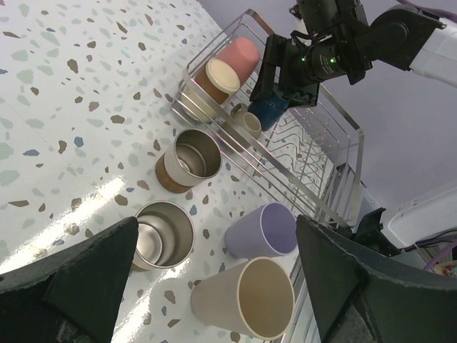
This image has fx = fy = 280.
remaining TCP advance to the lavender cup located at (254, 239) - 0.11 m
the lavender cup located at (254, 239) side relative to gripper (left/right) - right
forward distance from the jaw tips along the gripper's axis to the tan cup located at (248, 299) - 0.04 m
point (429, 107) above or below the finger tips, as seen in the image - above
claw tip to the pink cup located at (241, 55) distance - 0.39 m
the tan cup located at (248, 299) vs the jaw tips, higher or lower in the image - lower
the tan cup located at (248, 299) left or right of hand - right
